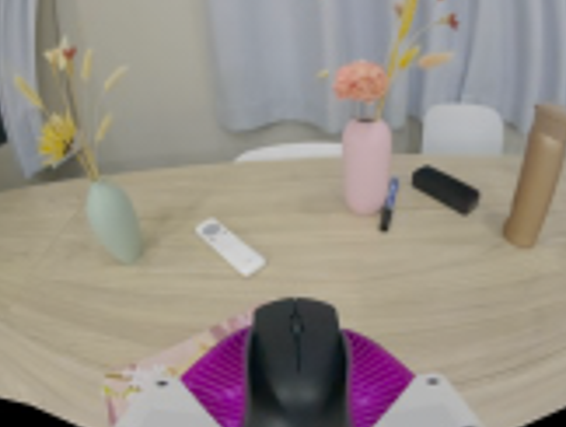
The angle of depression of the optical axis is 35°.
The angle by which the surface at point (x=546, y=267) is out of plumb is 90°.
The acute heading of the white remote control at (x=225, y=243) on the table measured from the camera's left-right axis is 48°.
